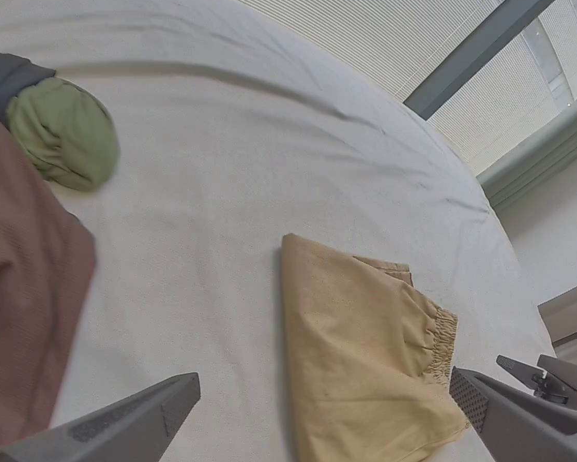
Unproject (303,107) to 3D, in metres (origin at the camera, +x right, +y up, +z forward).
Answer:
(0.027, 0.250, 0.512)

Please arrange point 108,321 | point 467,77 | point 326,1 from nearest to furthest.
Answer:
point 108,321 < point 326,1 < point 467,77

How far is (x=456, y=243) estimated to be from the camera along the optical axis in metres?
0.57

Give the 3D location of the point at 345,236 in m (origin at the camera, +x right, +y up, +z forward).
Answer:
(0.079, -0.007, 0.366)

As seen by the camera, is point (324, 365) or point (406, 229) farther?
point (406, 229)

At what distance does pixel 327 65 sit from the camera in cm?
79.6

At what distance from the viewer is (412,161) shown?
69.8 centimetres

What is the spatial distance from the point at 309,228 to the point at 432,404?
244 millimetres

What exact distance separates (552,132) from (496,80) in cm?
54.3

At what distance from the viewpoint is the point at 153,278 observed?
21.7 centimetres

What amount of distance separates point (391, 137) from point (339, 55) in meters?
0.66

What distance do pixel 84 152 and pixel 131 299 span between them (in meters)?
0.14

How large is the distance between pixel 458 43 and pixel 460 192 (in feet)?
2.73

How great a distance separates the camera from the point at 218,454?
164 mm

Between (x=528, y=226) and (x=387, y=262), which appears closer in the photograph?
(x=387, y=262)

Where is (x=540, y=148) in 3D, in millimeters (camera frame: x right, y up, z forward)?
(1507, 525, 1163)

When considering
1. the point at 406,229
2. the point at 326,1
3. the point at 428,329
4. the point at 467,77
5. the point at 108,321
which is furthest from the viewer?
the point at 467,77

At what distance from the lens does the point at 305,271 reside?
25.8 cm

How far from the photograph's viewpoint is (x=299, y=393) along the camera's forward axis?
0.657 ft

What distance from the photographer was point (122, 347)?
0.18m

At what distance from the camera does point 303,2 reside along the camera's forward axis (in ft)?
2.92

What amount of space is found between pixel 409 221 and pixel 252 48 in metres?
0.53

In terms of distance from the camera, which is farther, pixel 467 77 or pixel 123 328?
pixel 467 77
